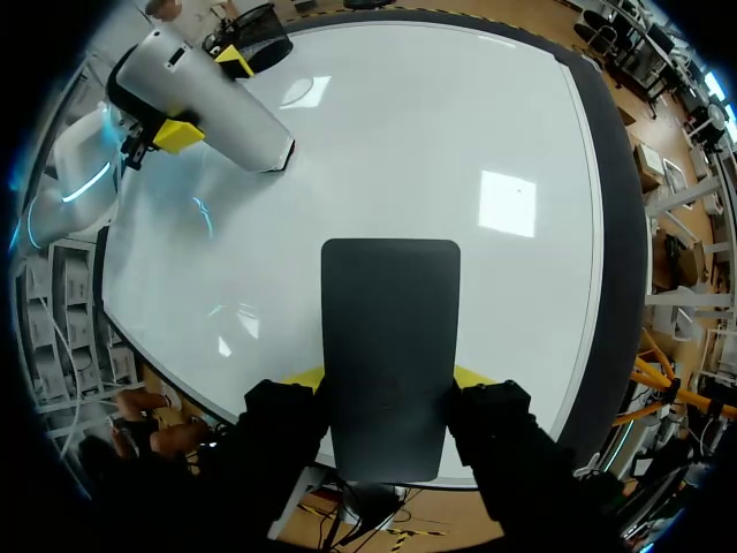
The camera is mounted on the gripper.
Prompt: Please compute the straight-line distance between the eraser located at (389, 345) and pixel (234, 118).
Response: about 18cm

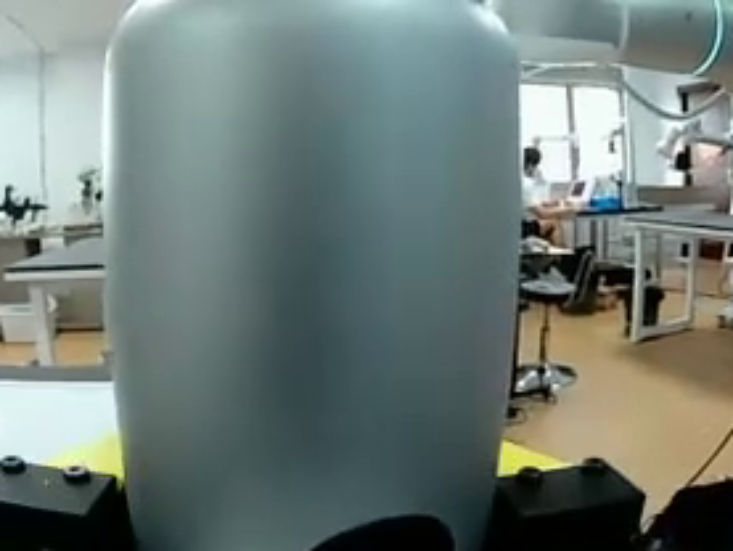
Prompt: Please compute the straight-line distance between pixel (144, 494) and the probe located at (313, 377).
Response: about 3cm

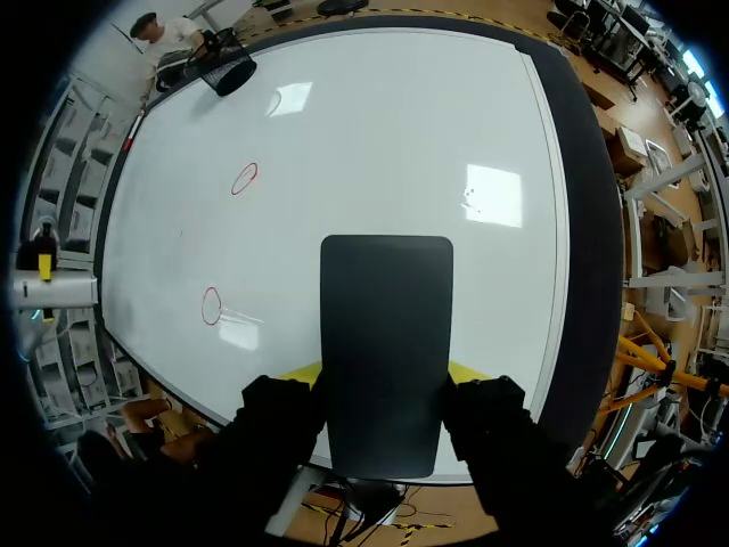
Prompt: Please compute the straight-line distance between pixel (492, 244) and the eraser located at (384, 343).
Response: about 15cm

